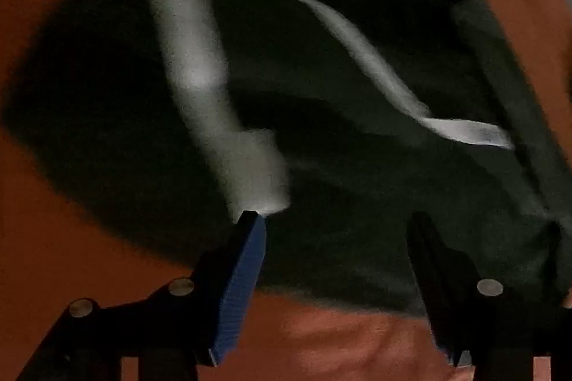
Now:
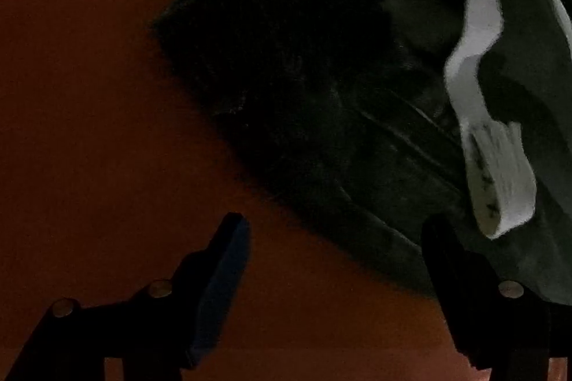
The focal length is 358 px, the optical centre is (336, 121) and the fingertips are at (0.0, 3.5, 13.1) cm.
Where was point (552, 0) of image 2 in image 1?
[319, 13]
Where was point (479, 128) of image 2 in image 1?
[216, 140]
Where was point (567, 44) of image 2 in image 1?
[347, 49]
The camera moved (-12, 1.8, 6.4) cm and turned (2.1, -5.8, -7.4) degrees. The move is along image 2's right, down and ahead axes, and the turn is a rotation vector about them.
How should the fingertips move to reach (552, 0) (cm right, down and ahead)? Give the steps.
In image 1: (319, 13)
Lens distortion: too large to triangulate
Depth by eye ≈ 20.7 cm
Right of the camera ≈ 15.1 cm
Down from the camera ≈ -8.5 cm
From the fingertips = (right, down, depth) − fingertips = (15.1, -8.5, 20.7) − (0.0, 3.5, 13.1) = (15.1, -12.0, 7.6) cm
Would closing now pinch that exact spot? no
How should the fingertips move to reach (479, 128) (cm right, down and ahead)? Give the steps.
In image 1: (216, 140)
Lens distortion: small
With the camera's turn undone = (216, 140) rotated by (-2.1, 5.8, 7.4) degrees = (253, 140)
Disparity in x = 253 − 479 = -226 px
Pixels from centre = 253 − 336 = -83 px
Depth = (focal length × move right − pixels from centre × move ahead) / disparity = (358 × (-12) − (-83) × 6.4) / (-226) = (-4296 − (-531.2)) / (-226) = -3764.8 / (-226) = 16.7 cm
Right of the camera ≈ 7.1 cm
Down from the camera ≈ 0.3 cm
From the fingertips = (right, down, depth) − fingertips = (7.1, 0.3, 16.7) − (0.0, 3.5, 13.1) = (7.1, -3.2, 3.6) cm
Would closing now pinch that exact spot? no
